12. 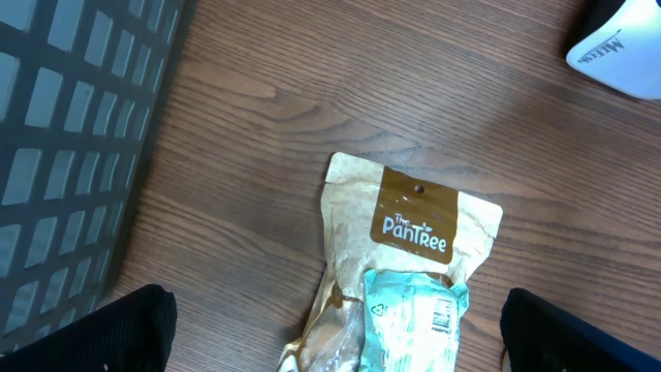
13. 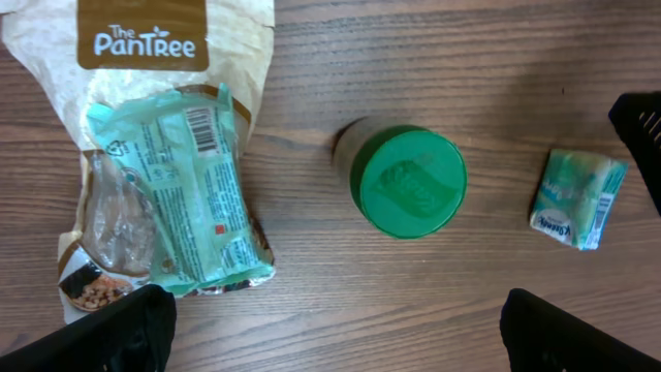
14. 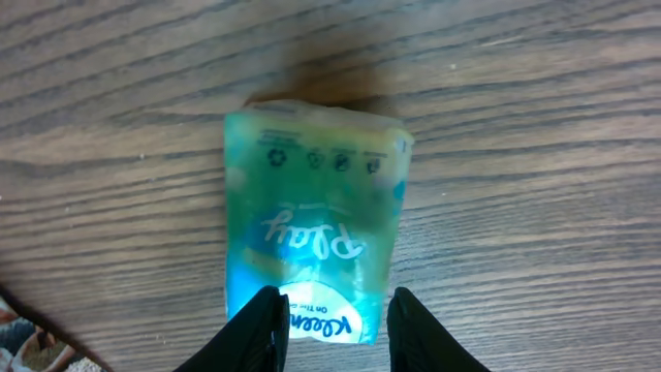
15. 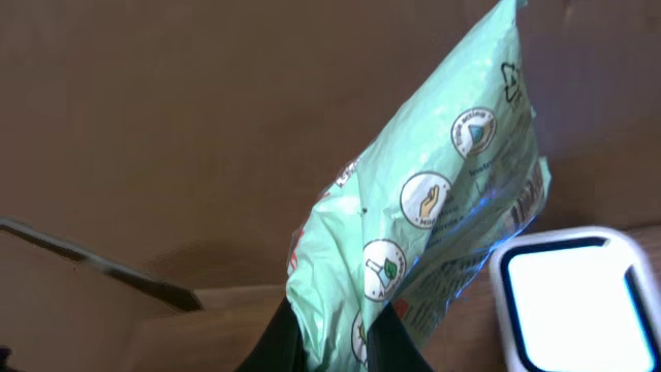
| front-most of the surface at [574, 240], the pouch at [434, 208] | the pouch at [434, 208] |
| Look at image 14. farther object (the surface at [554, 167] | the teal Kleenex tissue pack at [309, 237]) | the surface at [554, 167] |
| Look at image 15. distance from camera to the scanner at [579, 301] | 21 centimeters |
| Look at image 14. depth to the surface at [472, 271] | 13 centimeters |
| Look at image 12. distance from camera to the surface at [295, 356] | 26 centimeters |
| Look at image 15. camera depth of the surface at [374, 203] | 8 centimeters |
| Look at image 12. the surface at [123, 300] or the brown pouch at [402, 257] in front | the surface at [123, 300] |
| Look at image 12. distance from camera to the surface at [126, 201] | 25 centimeters |
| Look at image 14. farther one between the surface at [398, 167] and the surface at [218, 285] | the surface at [218, 285] |
